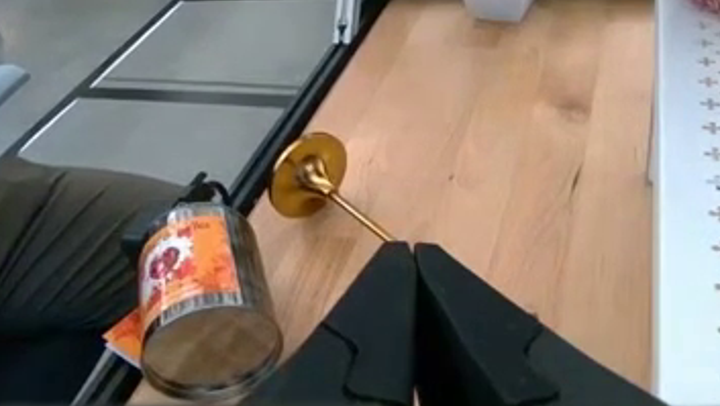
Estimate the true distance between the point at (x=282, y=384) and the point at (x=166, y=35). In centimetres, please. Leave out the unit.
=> 282.1
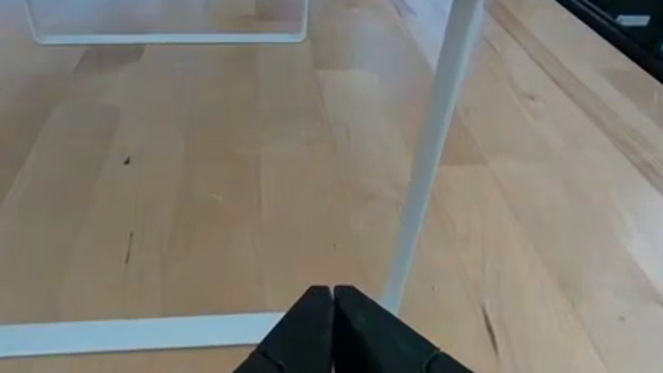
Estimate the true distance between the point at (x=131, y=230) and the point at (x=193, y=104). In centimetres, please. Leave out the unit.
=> 13.2
